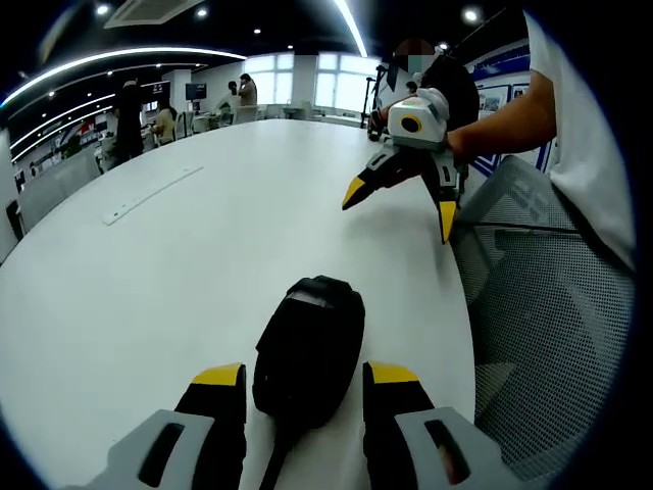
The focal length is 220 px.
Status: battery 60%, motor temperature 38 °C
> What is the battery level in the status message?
60%
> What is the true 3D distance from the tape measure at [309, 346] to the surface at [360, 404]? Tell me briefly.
My estimate is 8.8 centimeters.
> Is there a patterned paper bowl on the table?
No, there isn't one
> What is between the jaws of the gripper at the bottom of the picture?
A black object with a thin black tail
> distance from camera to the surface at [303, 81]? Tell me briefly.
The camera is 423.3 centimeters from the surface at [303, 81].
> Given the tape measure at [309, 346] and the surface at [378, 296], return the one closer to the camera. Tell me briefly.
Closer: the tape measure at [309, 346]
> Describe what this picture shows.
A fisheye view of an office shows a white table with a dark item between two yellow-tipped gripper fingers, a second gripper by a person's arm on the right, and people in the background.
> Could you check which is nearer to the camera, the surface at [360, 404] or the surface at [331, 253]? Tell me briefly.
I'd say the surface at [360, 404].
